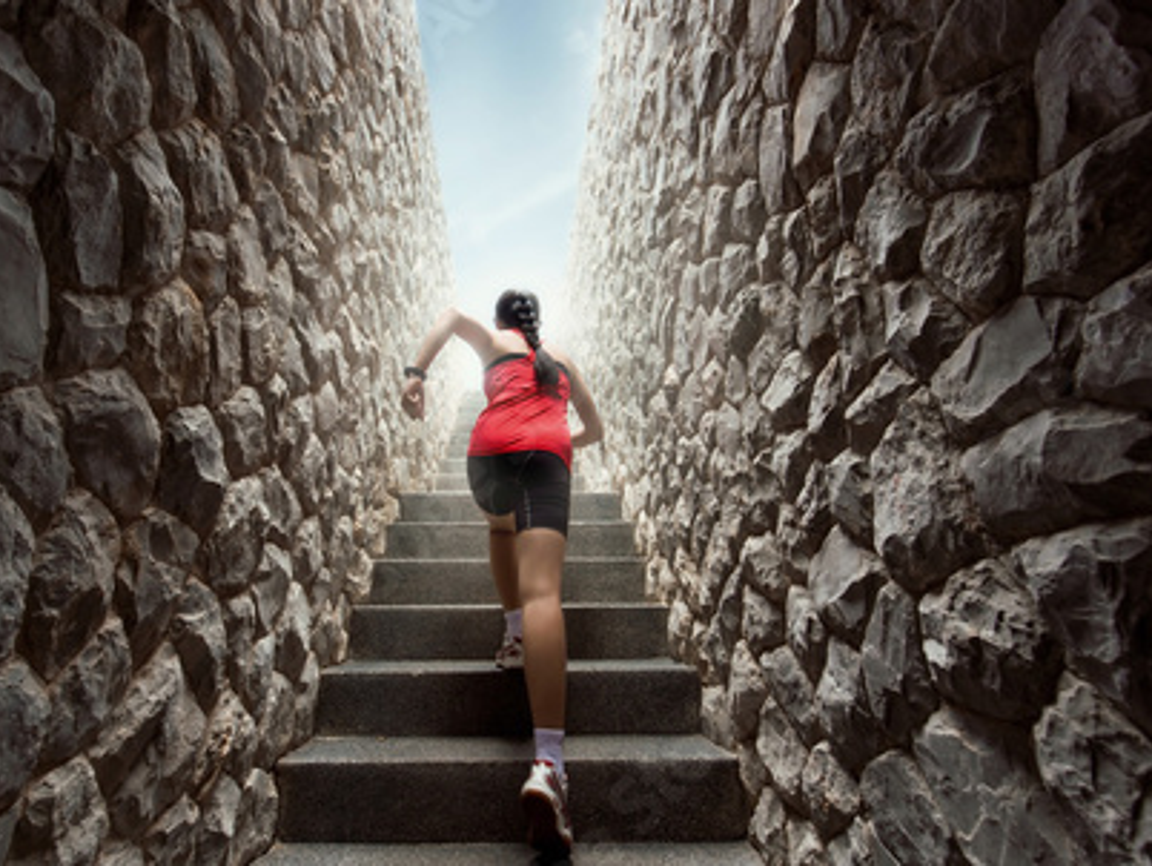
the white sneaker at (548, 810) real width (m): 0.1
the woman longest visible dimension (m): 1.6
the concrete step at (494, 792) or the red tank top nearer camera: concrete step
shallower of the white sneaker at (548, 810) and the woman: white sneaker
